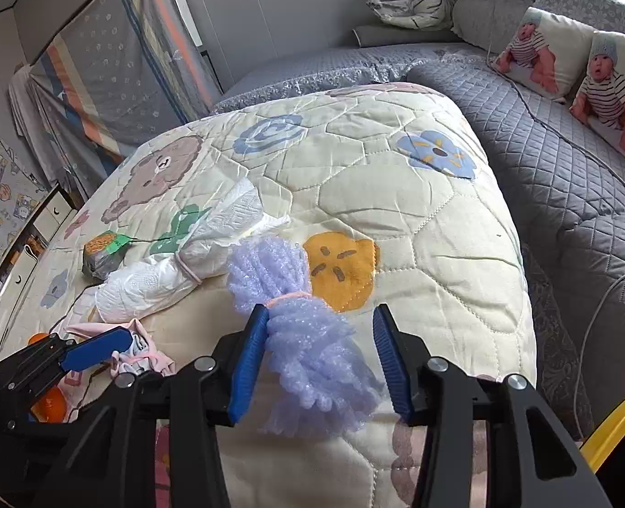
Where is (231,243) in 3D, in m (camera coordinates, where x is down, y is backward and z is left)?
(-0.007, -0.188, 0.056)

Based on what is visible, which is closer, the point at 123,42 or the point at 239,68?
the point at 123,42

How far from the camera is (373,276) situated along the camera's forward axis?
0.533 ft

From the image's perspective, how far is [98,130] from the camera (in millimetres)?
1560

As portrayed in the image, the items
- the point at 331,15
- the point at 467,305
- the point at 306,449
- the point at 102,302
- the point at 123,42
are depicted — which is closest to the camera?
the point at 306,449

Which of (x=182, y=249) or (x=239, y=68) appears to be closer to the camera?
(x=182, y=249)

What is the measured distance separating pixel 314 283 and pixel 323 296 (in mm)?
12

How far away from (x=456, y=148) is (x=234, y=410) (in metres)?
0.278

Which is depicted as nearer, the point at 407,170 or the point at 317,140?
the point at 407,170

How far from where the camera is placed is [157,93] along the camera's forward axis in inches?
56.17

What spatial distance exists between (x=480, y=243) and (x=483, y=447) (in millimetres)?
128

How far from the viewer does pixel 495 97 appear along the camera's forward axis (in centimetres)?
56.6

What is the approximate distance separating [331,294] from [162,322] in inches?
5.35

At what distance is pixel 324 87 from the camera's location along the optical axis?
3.468ft

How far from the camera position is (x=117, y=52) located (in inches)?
45.19

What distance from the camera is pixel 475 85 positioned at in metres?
0.639

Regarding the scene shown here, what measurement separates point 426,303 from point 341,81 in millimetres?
1176

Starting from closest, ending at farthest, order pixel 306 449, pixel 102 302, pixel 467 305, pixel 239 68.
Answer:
pixel 306 449
pixel 467 305
pixel 102 302
pixel 239 68

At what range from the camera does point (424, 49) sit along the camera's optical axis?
1.124 m

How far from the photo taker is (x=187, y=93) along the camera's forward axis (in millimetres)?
1453

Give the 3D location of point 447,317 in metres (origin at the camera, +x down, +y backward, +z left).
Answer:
(0.035, -0.134, -0.072)

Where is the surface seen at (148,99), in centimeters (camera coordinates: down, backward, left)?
(-103.0, -144.8, 113.3)

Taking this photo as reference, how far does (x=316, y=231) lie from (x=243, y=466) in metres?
0.161
